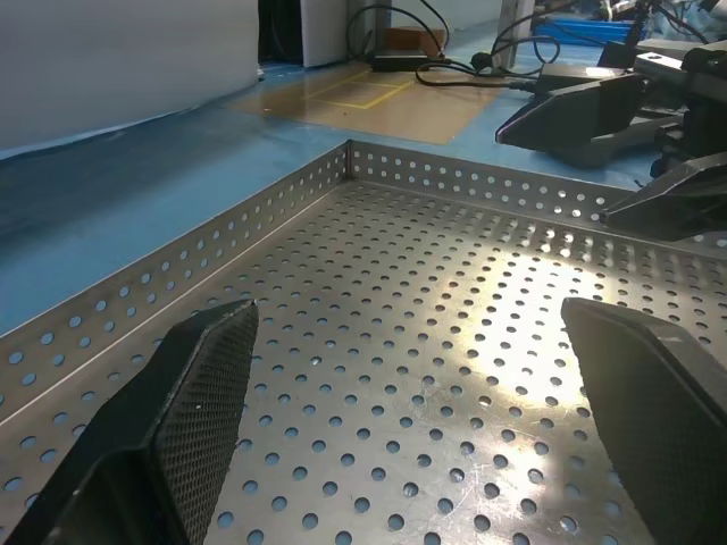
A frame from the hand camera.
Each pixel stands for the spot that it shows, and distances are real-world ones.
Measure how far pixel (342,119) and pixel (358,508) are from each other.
50.9 cm
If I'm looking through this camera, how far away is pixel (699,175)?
16.7 cm
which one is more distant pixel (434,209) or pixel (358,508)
Pixel (434,209)
